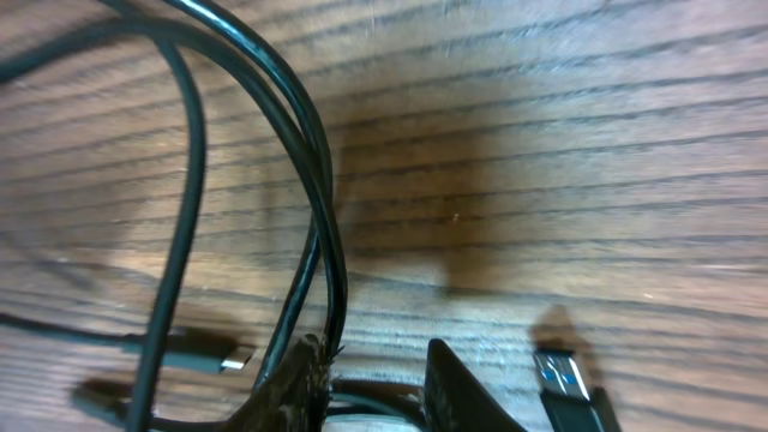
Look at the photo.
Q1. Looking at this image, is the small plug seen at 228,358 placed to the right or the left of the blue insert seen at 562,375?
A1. Left.

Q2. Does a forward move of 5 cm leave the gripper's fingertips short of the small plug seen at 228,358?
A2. No.

